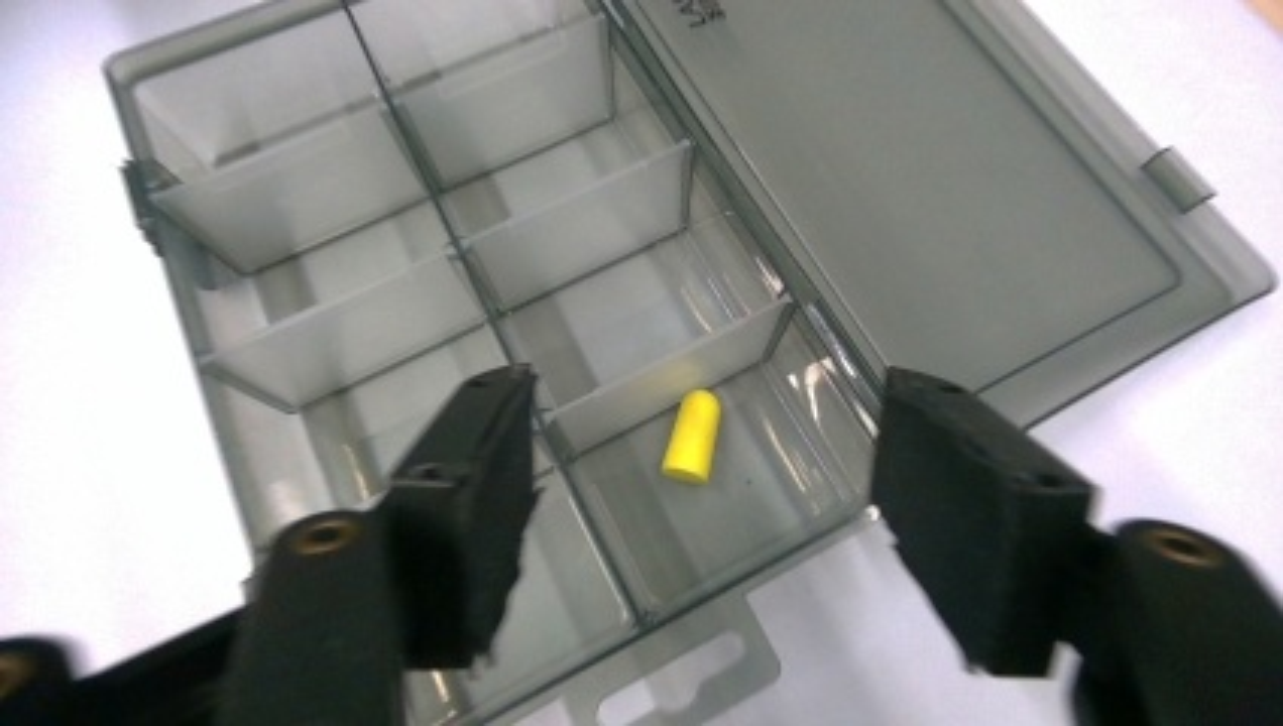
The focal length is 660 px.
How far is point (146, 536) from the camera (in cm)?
17.5
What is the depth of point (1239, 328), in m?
0.194
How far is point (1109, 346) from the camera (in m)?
0.181
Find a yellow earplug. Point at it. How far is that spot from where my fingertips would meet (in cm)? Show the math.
Where the fingertips would meet: pixel (692, 401), depth ≈ 11.2 cm
Yellow earplug: pixel (691, 443), depth ≈ 16.9 cm
Forward = object depth - fingertip depth = 16.9 - 11.2 = 5.7 cm
Right of the fingertips ≈ 0.4 cm
Down from the fingertips ≈ 1.4 cm
Distance = sqrt(forward^2 + right^2 + down^2) = sqrt(5.7^2 + 0.4^2 + 1.4^2) = 5.9 cm
